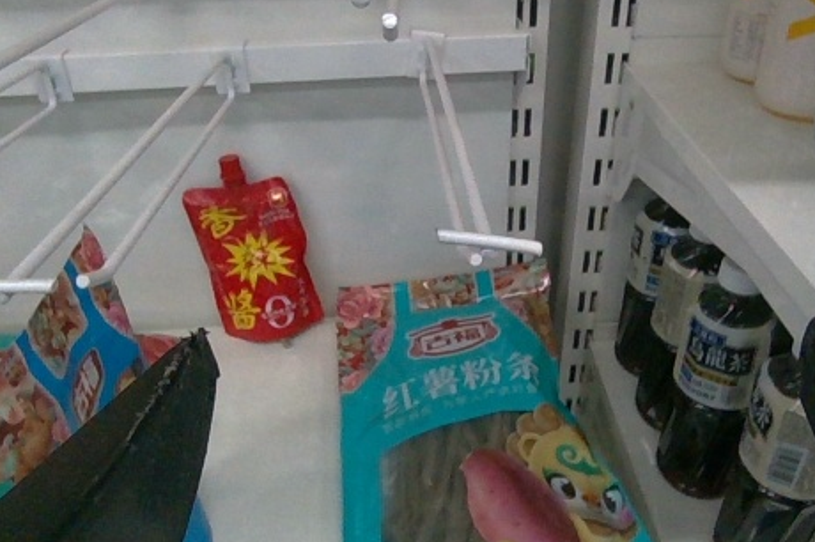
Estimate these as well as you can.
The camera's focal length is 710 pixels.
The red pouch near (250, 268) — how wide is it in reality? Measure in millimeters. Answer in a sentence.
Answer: The real width of the red pouch near (250, 268) is roughly 93 millimeters.
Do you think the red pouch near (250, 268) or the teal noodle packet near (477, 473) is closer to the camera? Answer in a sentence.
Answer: Between the red pouch near (250, 268) and the teal noodle packet near (477, 473), the one more in the foreground is the teal noodle packet.
